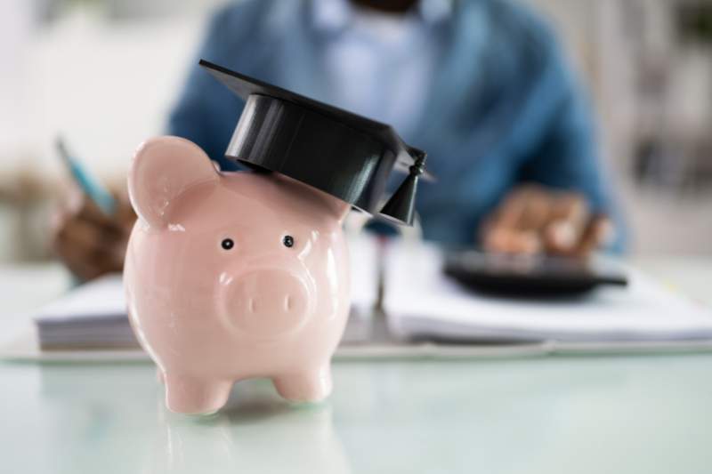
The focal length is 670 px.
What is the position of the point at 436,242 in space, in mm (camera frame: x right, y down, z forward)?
(165, 11, 1382)

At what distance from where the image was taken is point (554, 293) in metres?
0.61

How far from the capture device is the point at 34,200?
217cm

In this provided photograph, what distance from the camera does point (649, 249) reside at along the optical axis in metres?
2.26

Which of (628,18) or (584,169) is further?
(628,18)

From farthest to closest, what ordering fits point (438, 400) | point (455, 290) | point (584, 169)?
point (584, 169), point (455, 290), point (438, 400)

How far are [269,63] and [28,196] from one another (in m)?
1.17

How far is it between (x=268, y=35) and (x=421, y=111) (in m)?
0.37

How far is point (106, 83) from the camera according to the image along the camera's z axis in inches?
85.1

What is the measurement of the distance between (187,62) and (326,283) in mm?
1825

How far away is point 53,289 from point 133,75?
5.06ft

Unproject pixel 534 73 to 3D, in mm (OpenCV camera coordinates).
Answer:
(367, -337, 1387)

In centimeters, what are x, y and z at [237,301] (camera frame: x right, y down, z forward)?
(-6, 3, 33)

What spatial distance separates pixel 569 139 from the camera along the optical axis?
138 cm

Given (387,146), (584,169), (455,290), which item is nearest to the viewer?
(387,146)

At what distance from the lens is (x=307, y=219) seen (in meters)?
0.35

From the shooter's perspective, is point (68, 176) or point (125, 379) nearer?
point (125, 379)

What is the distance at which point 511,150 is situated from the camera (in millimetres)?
1381

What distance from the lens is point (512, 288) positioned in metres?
0.60

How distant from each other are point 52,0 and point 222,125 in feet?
4.26

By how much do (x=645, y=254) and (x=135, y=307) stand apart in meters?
2.17

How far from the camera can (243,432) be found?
0.35m

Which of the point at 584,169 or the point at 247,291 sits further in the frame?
the point at 584,169
